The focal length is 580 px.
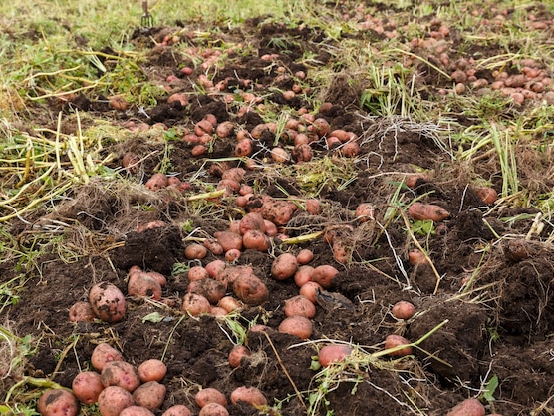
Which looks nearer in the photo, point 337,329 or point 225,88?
point 337,329

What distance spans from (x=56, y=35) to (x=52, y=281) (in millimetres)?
3575

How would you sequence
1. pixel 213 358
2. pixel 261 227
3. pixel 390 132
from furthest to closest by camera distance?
pixel 390 132 > pixel 261 227 > pixel 213 358

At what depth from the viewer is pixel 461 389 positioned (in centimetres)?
202

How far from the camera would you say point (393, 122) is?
141 inches

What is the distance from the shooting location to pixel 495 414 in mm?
1830

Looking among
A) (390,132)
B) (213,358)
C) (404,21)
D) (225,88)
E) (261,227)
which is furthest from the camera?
(404,21)

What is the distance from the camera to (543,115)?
381 centimetres

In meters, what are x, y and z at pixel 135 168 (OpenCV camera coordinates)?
(-0.80, -0.22, 3.25)

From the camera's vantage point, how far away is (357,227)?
8.98 ft

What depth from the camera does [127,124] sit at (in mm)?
3714

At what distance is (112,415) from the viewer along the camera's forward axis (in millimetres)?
1829

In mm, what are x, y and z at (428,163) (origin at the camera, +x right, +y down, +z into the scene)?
(884, -261, 3385)

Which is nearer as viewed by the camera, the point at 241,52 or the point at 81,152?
the point at 81,152

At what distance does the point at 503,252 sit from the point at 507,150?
1.02 meters

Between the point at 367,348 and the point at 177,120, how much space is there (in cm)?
226

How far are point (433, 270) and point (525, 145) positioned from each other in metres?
1.30

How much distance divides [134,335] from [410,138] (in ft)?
6.94

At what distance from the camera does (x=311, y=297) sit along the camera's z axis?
239 cm

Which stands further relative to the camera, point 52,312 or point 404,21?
point 404,21

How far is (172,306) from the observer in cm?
232

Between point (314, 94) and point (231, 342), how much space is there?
2.47 metres

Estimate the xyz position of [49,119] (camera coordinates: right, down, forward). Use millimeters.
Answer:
(-1509, -588, 3810)
